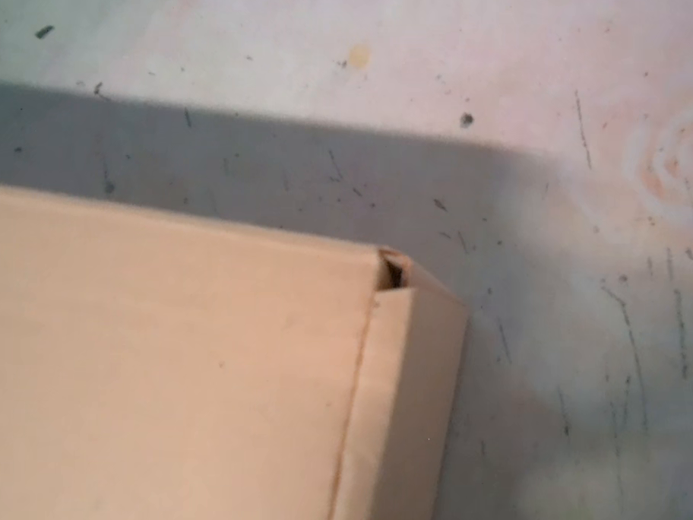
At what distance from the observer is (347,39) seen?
14.1 centimetres

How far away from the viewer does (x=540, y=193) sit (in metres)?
0.113

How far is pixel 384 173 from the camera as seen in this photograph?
130mm

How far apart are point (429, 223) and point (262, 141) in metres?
0.050

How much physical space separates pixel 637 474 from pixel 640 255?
4.4 cm

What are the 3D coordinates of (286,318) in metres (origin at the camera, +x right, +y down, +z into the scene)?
(-0.009, 0.009, 0.092)

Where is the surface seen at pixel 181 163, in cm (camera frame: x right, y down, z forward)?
(-3.9, -2.3, 15.5)

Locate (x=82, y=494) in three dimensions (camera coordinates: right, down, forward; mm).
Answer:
(-41, 37, 102)

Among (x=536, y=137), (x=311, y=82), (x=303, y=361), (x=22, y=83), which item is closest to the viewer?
(x=303, y=361)

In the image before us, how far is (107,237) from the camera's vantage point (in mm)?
109

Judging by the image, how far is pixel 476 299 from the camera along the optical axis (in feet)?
0.379

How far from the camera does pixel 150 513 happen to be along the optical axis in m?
0.096

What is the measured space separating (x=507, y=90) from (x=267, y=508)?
0.096 metres

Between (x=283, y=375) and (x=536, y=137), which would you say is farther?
(x=536, y=137)

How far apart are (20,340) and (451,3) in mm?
111

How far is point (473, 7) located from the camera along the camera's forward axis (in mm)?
128

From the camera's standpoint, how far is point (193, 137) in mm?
155

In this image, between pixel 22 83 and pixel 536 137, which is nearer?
pixel 536 137

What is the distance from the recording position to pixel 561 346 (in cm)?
10.5

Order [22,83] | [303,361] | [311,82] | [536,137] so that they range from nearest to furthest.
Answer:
[303,361] → [536,137] → [311,82] → [22,83]

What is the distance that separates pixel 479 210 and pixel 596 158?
3.0 cm

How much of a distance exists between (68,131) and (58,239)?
0.070 m

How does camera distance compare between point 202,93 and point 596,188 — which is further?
point 202,93
